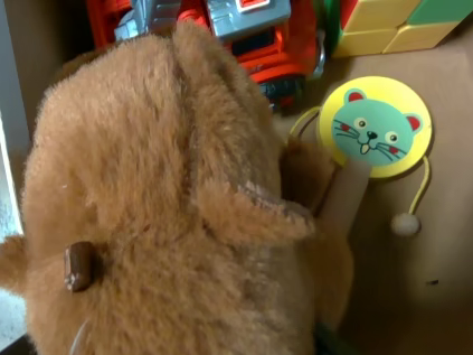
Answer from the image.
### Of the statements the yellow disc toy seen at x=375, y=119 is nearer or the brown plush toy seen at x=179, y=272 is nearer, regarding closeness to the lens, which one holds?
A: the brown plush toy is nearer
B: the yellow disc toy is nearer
A

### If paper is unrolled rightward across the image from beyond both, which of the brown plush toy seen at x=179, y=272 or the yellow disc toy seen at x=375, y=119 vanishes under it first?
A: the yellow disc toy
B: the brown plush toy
B

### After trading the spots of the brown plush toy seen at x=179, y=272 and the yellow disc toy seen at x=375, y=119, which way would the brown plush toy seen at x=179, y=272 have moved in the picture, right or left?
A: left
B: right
B

